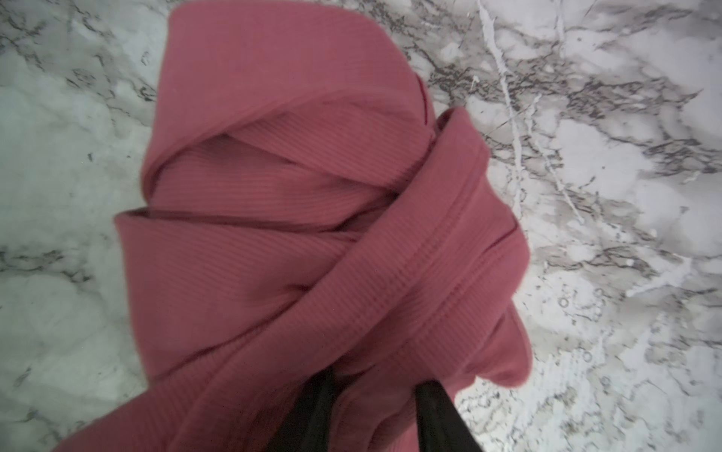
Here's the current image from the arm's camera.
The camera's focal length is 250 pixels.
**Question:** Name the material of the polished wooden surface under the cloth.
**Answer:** It's marble-patterned, not wooden.

**Question:** camera to the surface at (571, 361) longer than camera to the rose-red ribbed fabric cloth at (312, 196)? Return JSON.
**Answer:** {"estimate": true}

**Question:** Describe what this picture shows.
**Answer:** A crumpled, rose-red ribbed cloth lies on a white and grey marble-patterned surface, with dark gripper tips at the bottom edge.

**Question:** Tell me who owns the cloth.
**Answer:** I can't tell from the photo who owns it.

